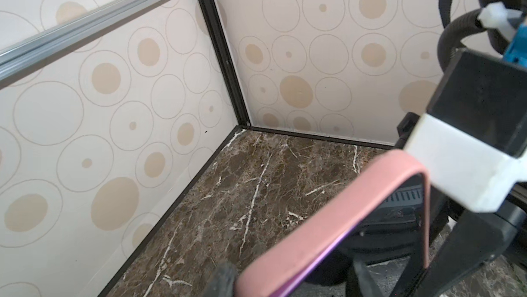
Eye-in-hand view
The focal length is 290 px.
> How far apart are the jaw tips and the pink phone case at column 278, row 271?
Around 1.7 centimeters
